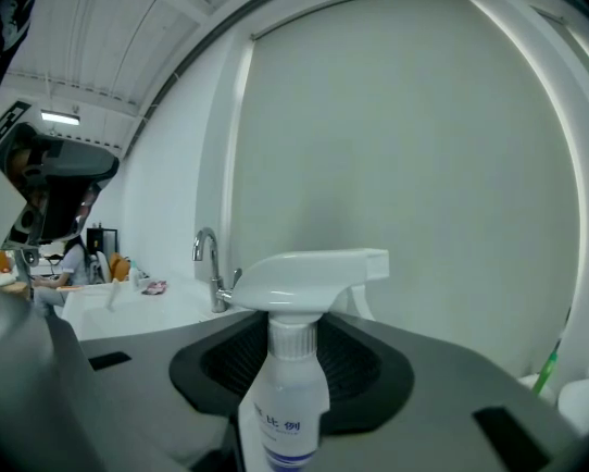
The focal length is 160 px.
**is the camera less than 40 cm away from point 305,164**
no

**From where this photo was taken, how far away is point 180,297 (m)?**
0.565 m

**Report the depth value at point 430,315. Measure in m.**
0.419 m

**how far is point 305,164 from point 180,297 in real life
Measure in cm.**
73.1 cm

